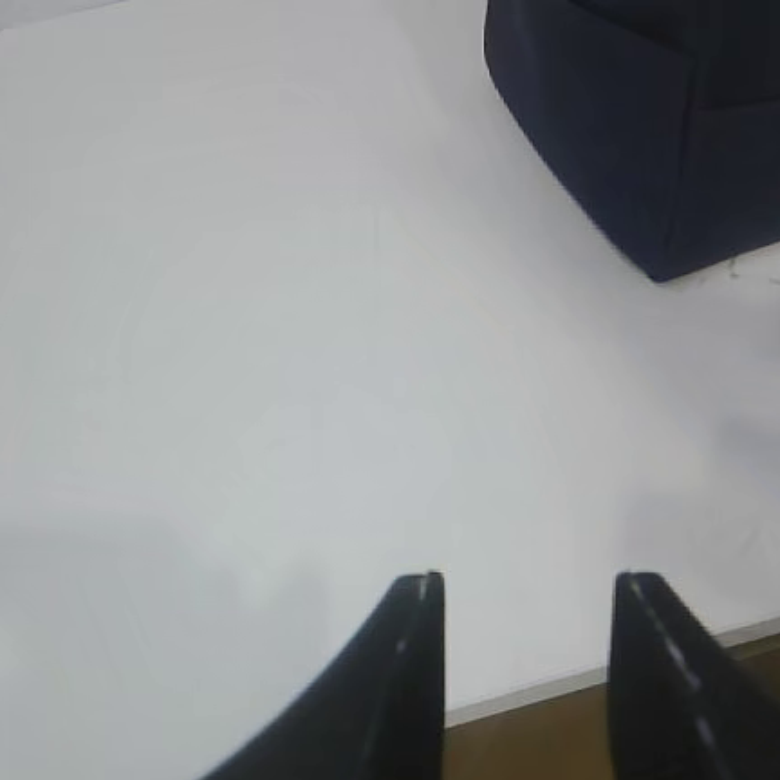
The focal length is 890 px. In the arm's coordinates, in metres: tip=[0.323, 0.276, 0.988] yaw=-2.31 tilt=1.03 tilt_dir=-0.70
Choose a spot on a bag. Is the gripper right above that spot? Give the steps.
Bag: at (699, 118)
Spot straight below the gripper: below the picture
Error right in the picture ≈ 0.064 m
Error up in the picture ≈ 0.260 m
Picture right, in the arm's axes = (cos(yaw), sin(yaw)) = (cos(-2.31), sin(-2.31)) = (-0.674, -0.739)
Picture up, in the arm's axes = (-sin(yaw), cos(yaw)) = (0.739, -0.674)
Move = error right · picture right + error up · picture up = 0.064 · (-0.674, -0.739) + 0.260 · (0.739, -0.674) = (0.149, -0.223) m
New position = tip + move = (0.323, 0.276) + (0.149, -0.223) = (0.472, 0.053) m
Length of the move = √(0.149² + (-0.223)²) = 0.268 m
Lined up (within 0.02 m)? 0.268 ≥ 0.02, so no
